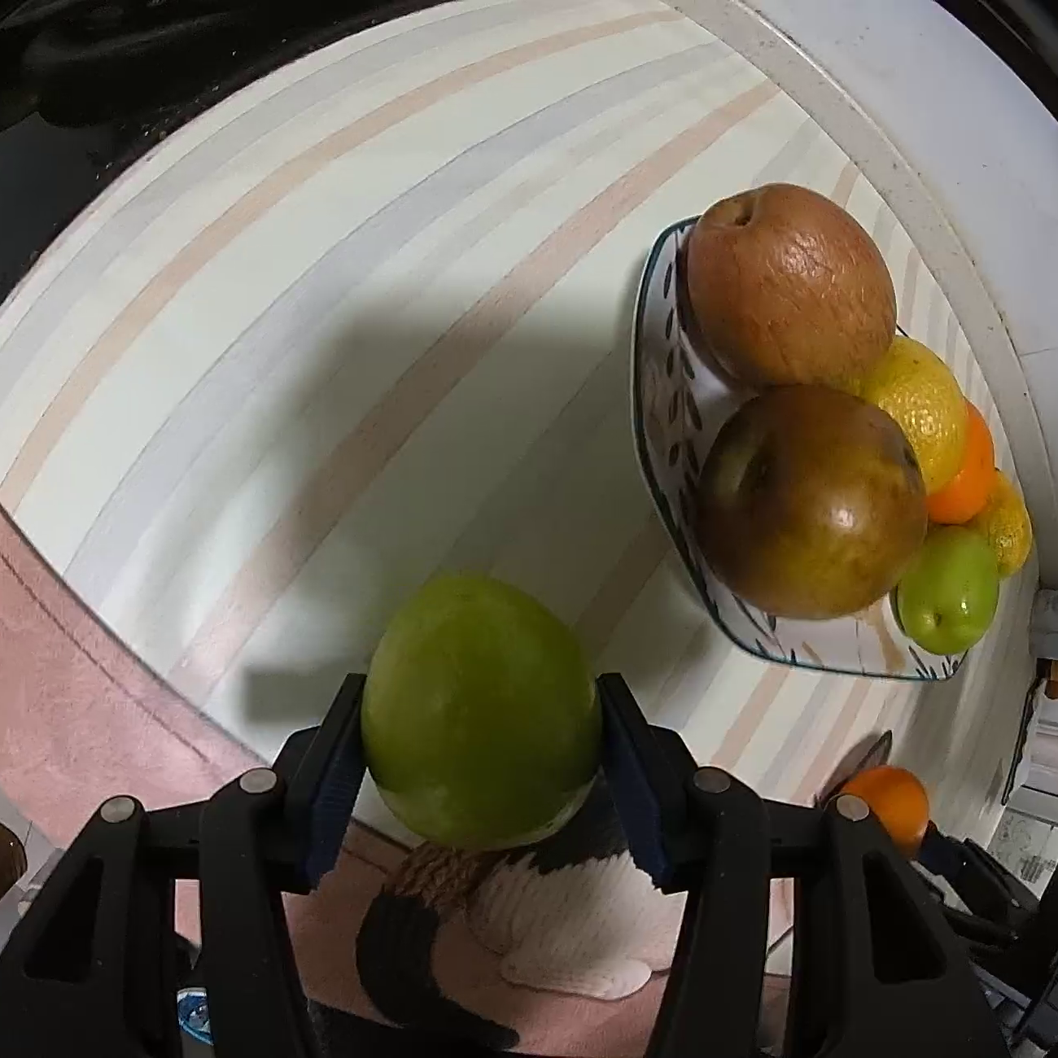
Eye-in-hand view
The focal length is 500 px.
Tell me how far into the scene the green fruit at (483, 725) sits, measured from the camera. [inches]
around 3.4 inches
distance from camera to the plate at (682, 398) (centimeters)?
around 13.7 centimeters
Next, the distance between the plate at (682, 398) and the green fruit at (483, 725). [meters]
around 0.111 meters
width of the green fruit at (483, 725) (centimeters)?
around 4.8 centimeters
